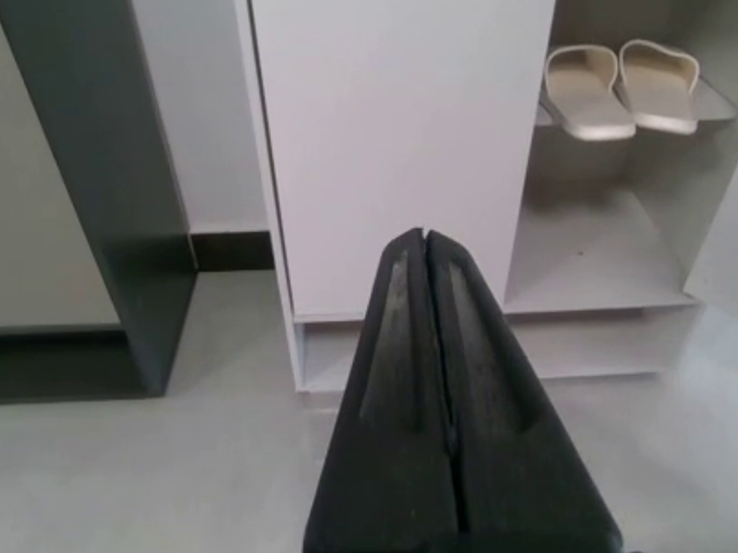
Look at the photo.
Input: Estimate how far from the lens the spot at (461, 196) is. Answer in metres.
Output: It's roughly 0.585m from the lens.
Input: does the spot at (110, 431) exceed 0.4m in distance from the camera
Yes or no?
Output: Yes
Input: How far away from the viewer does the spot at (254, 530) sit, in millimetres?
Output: Around 656mm.
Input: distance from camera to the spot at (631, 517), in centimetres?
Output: Close to 66.2cm.
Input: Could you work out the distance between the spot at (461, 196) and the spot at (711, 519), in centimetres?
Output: It's about 45.9cm.
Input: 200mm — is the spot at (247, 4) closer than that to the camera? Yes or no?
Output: No
